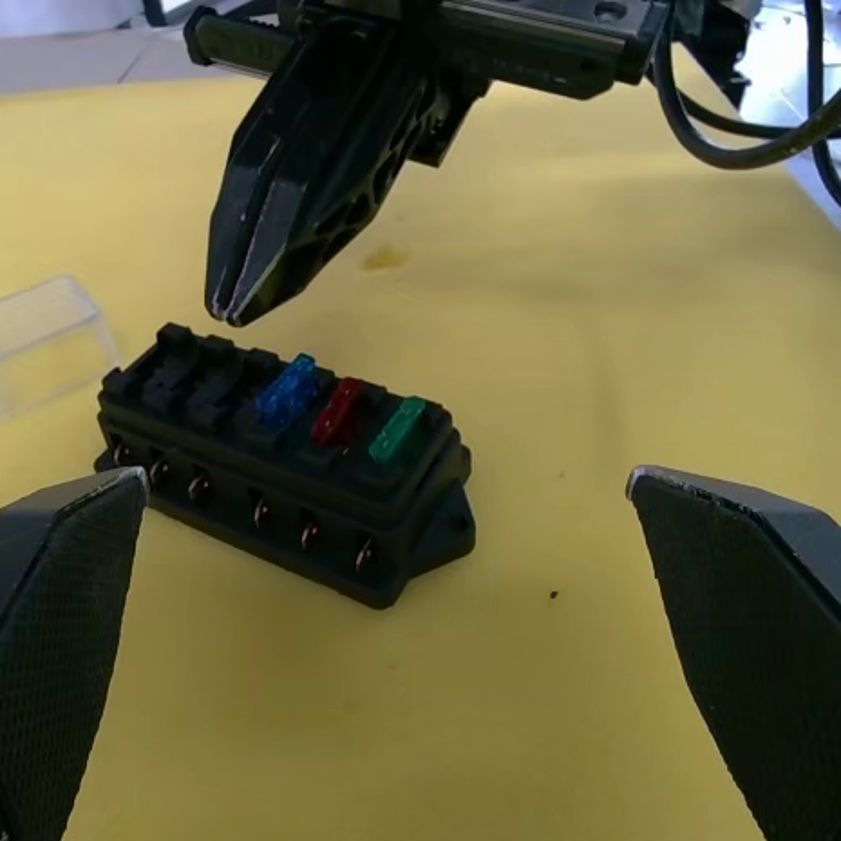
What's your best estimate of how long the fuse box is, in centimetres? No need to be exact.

10cm

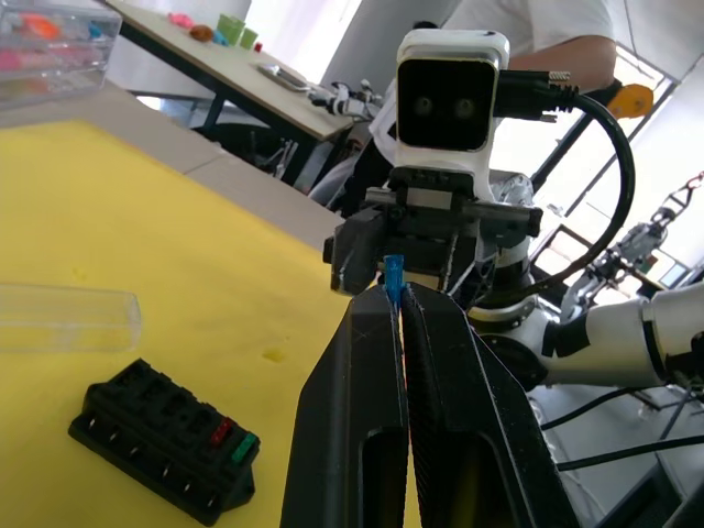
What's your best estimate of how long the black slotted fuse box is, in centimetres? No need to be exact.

11cm

